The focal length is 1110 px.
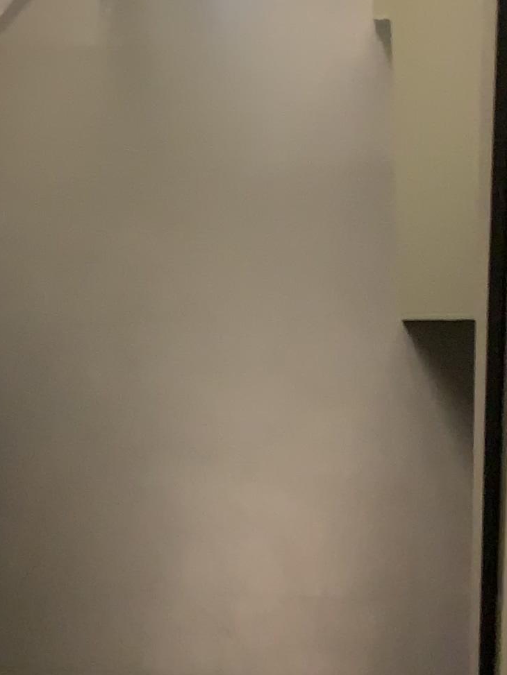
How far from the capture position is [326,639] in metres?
1.80

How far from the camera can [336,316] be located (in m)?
2.56

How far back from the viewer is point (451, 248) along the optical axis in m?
2.43

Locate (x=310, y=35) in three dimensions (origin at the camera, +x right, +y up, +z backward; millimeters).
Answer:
(216, 1124, -4050)

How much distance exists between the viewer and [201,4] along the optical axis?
14.6ft

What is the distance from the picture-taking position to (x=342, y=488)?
2.08 metres

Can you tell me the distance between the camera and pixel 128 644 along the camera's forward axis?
71.6 inches

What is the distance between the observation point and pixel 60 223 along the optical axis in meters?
3.01

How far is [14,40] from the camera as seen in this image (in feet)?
14.2

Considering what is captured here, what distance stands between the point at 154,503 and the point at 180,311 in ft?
2.11

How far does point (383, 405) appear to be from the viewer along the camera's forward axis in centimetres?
228

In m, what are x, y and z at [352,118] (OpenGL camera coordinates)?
(0.31, 0.68, -3.43)

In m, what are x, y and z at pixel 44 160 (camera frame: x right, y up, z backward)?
(-0.64, 0.54, -3.34)

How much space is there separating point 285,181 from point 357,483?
125 centimetres
